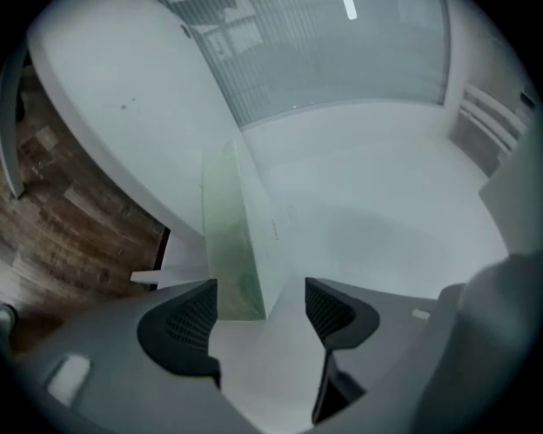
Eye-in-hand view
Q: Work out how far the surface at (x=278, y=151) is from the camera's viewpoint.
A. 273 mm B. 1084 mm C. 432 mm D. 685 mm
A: D
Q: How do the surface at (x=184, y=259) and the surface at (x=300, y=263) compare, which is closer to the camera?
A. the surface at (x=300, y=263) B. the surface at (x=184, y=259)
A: A
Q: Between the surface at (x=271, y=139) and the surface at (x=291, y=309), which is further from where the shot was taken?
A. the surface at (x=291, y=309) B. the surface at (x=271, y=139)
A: B
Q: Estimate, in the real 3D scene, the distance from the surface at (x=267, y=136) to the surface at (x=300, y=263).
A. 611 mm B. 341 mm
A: A
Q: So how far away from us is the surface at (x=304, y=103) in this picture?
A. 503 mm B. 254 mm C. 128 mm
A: A
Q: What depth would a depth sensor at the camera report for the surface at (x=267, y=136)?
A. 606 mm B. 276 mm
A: A
